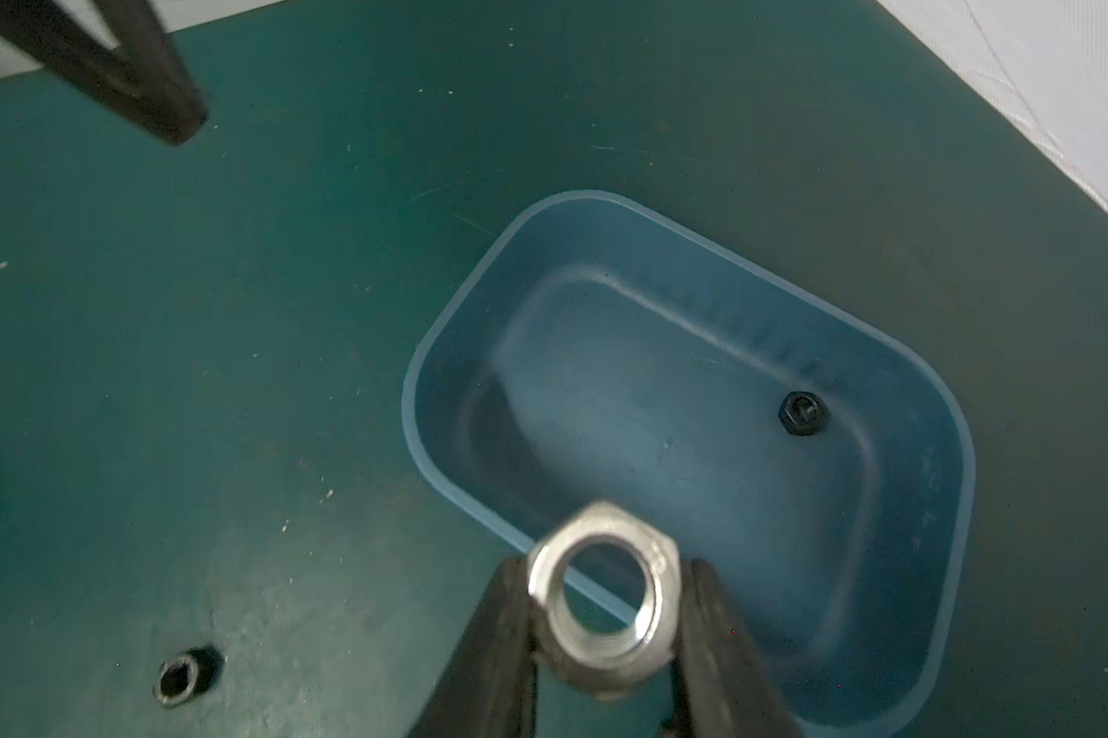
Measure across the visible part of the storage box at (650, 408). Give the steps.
Physical size: about 26.2 cm
Endpoints: (461, 285), (953, 605)
Size in the image = sqrt((953 - 461)^2 + (605 - 285)^2) = 587 px
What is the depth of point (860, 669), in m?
0.251
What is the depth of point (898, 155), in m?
0.423
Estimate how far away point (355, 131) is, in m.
0.394
